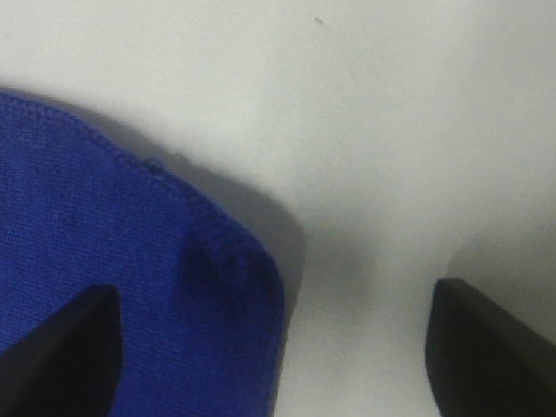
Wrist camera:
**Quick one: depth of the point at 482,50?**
About 0.107 m.

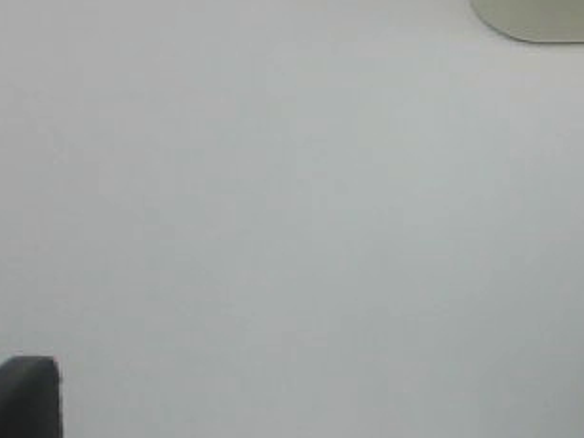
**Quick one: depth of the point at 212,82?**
About 0.389 m.

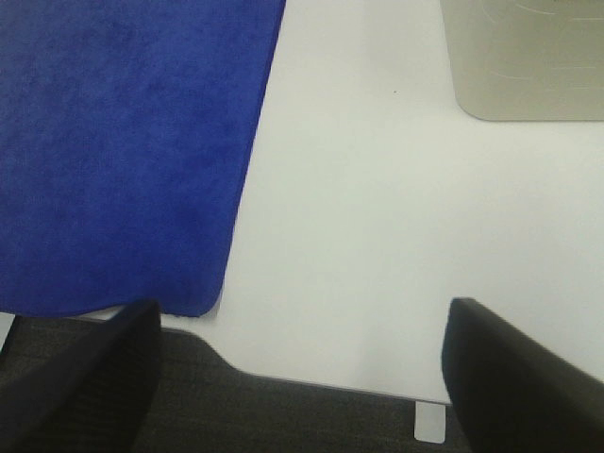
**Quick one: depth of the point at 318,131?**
About 0.411 m.

